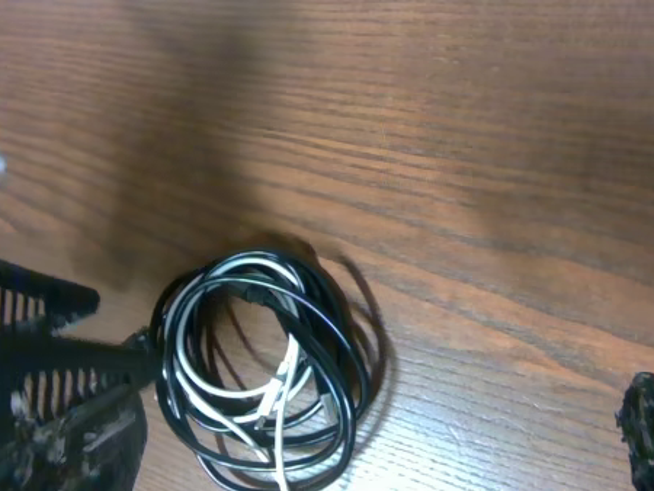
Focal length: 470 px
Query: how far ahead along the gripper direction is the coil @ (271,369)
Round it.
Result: approximately 13 cm
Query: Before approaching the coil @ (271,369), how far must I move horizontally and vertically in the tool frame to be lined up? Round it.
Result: left by 6 cm, down by 9 cm
